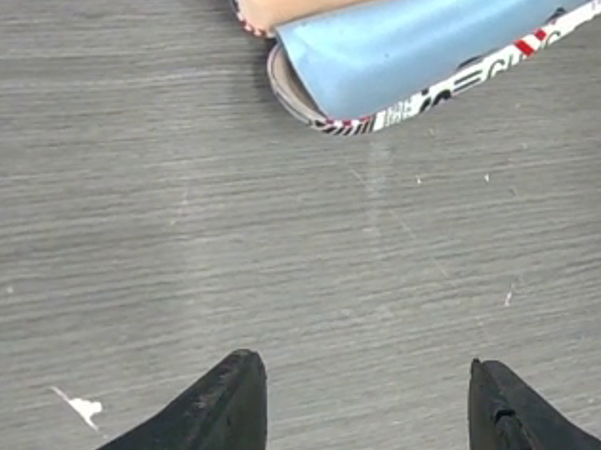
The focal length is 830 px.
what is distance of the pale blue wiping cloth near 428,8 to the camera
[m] roughly 0.34m
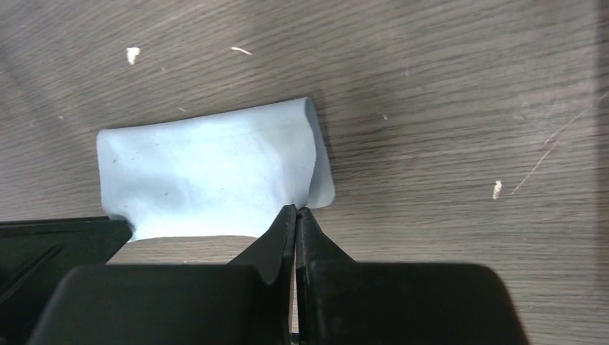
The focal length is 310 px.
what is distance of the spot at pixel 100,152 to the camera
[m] roughly 0.19m
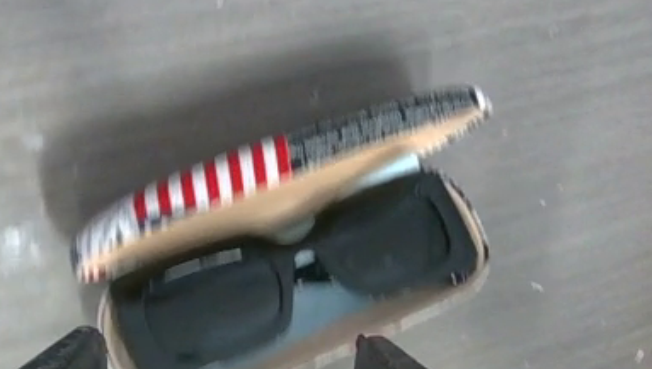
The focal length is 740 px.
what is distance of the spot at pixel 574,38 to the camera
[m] roughly 0.35m
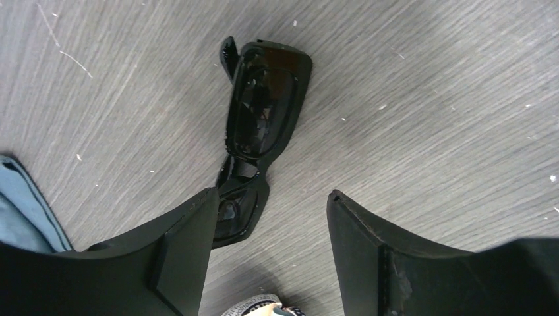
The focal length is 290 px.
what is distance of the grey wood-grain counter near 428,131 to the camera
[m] roughly 0.15m
